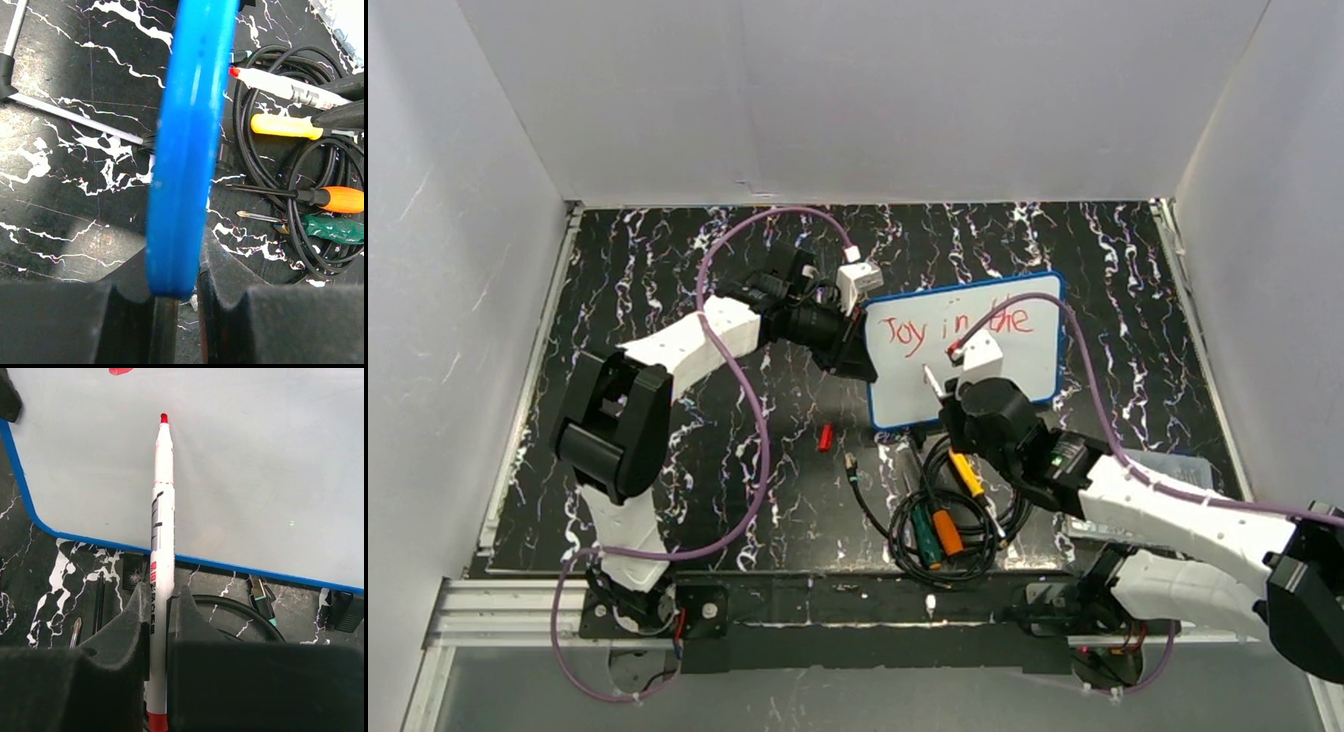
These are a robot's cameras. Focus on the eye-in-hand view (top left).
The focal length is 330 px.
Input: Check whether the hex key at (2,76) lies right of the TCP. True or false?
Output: false
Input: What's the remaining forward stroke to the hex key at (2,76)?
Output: approx. 93 millimetres
